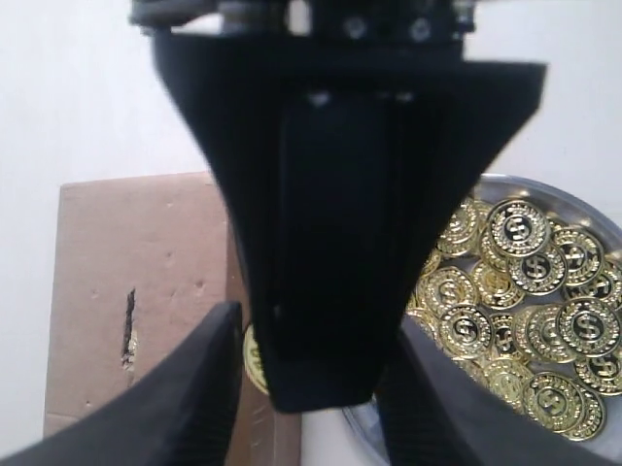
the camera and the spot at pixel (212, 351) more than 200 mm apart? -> No.
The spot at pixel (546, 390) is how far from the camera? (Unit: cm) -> Somewhere near 28.1 cm.
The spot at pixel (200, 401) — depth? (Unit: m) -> 0.078 m, roughly.
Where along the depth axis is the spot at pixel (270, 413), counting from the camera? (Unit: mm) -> That's 298 mm.
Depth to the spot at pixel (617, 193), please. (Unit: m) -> It's 0.286 m away.
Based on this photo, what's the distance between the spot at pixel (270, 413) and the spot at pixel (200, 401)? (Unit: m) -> approx 0.239 m
